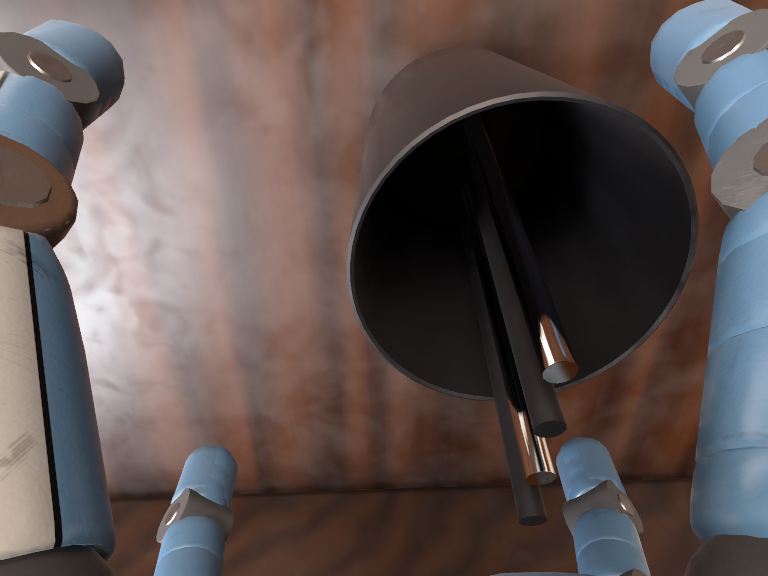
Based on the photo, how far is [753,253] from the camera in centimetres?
6.7

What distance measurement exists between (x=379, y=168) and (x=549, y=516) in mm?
337

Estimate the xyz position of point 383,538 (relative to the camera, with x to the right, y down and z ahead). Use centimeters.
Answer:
(0.0, 18.2, 36.5)

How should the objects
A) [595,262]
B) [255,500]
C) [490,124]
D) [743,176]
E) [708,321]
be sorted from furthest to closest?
[255,500] > [708,321] > [490,124] > [595,262] > [743,176]

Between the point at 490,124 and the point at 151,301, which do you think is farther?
the point at 151,301

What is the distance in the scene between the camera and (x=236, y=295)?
0.313m

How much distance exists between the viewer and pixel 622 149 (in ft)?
0.541

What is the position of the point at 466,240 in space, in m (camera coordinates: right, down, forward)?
(0.036, -0.021, 0.221)

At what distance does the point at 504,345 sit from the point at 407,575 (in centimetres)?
25.5

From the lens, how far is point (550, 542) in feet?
1.172

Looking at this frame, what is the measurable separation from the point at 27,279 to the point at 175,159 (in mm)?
223

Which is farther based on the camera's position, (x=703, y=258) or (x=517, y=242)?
(x=703, y=258)

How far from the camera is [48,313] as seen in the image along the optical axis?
6.6 centimetres

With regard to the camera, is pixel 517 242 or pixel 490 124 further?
pixel 490 124

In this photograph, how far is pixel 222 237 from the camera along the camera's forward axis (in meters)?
0.292

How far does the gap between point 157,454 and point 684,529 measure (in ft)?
1.289

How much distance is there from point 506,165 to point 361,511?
276 millimetres

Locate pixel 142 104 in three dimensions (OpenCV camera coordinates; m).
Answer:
(-0.122, -0.093, 0.254)

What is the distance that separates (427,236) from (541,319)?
0.153 m

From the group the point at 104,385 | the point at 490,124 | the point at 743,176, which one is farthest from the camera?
the point at 104,385

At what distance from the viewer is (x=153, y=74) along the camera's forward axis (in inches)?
9.72

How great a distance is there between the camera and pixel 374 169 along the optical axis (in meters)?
0.143

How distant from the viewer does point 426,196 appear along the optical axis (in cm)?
27.1
